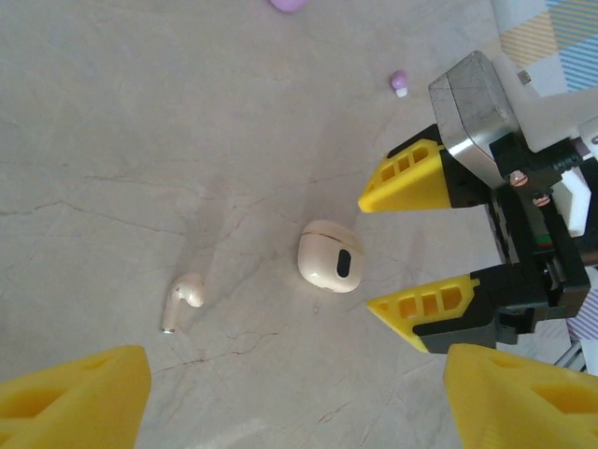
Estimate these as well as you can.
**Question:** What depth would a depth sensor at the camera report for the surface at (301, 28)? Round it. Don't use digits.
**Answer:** thirty centimetres

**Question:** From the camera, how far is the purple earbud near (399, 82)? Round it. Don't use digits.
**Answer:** thirty-seven centimetres

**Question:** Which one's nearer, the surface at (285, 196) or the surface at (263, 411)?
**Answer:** the surface at (263, 411)

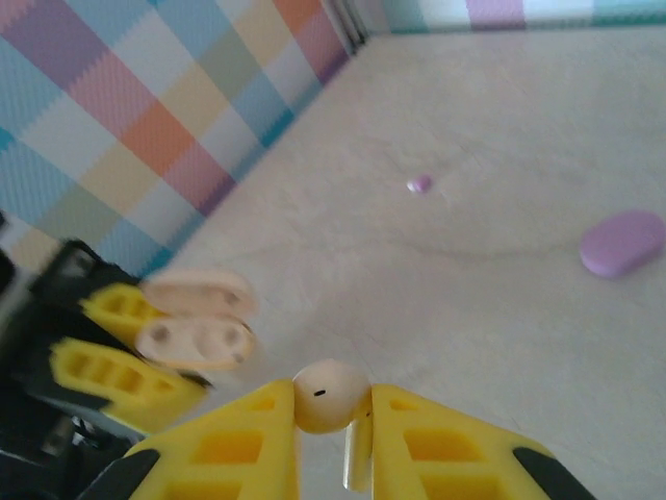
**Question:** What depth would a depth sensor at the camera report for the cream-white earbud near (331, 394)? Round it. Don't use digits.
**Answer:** eight centimetres

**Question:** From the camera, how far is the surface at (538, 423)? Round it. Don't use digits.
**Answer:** twenty-nine centimetres

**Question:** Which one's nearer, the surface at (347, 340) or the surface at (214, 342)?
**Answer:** the surface at (214, 342)

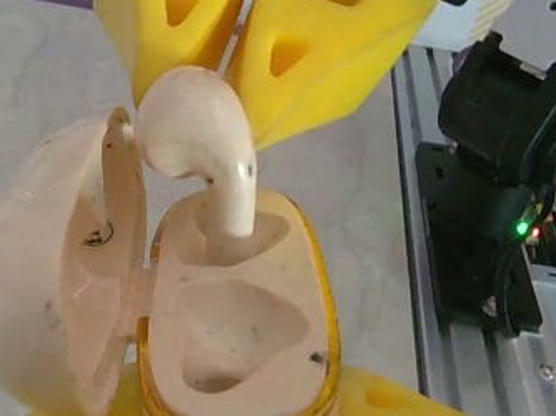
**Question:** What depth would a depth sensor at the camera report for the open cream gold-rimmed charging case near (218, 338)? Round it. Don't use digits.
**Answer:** eight centimetres

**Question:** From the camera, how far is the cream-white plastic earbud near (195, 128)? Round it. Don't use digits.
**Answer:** eight centimetres

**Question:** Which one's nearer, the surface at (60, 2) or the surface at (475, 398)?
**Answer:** the surface at (475, 398)

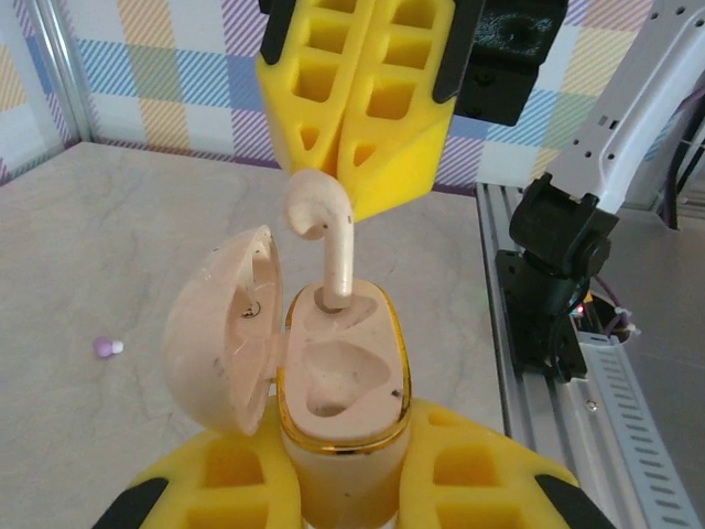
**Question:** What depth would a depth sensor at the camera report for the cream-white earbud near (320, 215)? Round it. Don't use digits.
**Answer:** nine centimetres

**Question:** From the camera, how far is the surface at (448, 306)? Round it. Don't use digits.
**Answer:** forty-nine centimetres

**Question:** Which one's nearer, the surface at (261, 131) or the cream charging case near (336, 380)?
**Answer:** the cream charging case near (336, 380)

